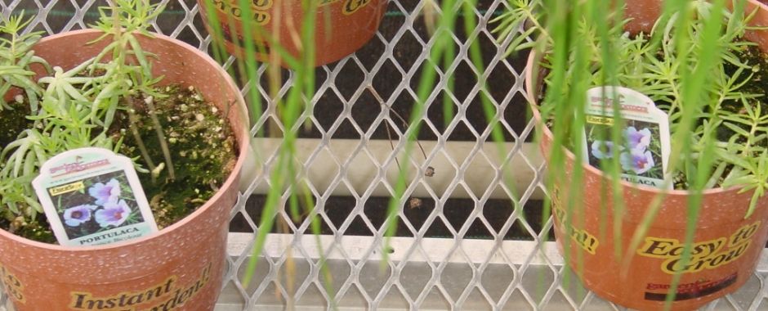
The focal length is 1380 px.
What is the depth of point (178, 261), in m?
0.768
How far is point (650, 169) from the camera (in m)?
0.772
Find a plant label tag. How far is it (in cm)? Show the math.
Pixel: (94, 198)
Endpoints: (40, 173), (156, 227)
Size in pixels = sqrt((156 - 40)**2 + (227 - 173)**2) = 128 px
Physical size ~ 7.0 cm
Distance from the camera = focal length * physical size / size in pixels = 1380 * 7.0 / 128 = 75.5 cm
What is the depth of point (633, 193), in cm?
74.8
